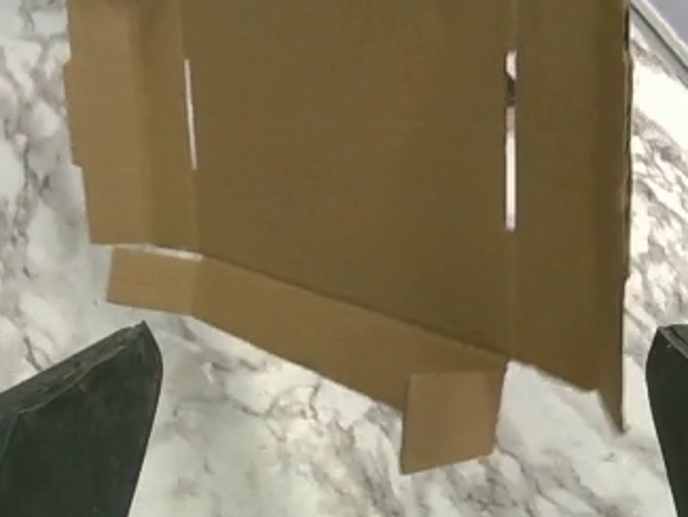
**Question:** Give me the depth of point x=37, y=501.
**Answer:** about 10.8 centimetres

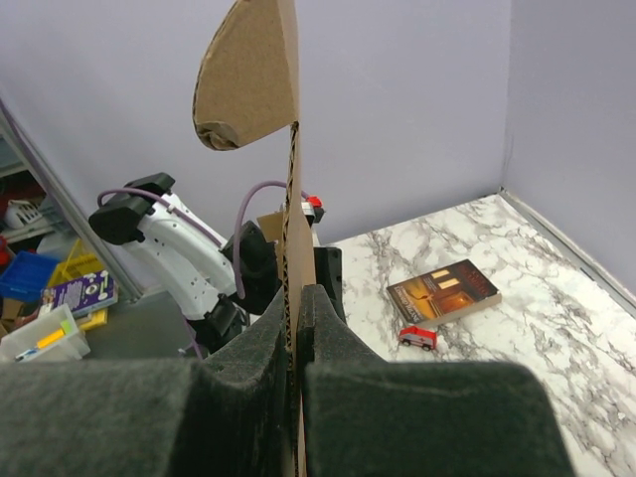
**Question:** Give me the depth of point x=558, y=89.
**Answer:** about 77.3 centimetres

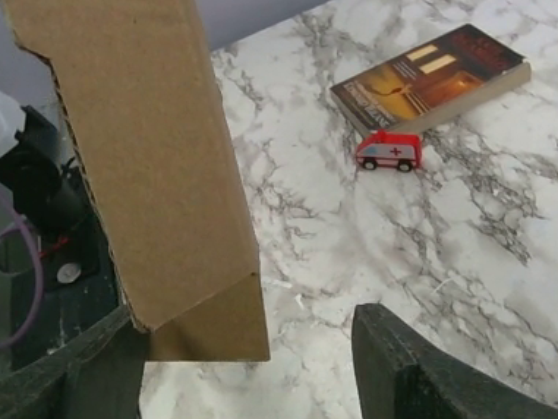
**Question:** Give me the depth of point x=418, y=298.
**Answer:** about 52.1 centimetres

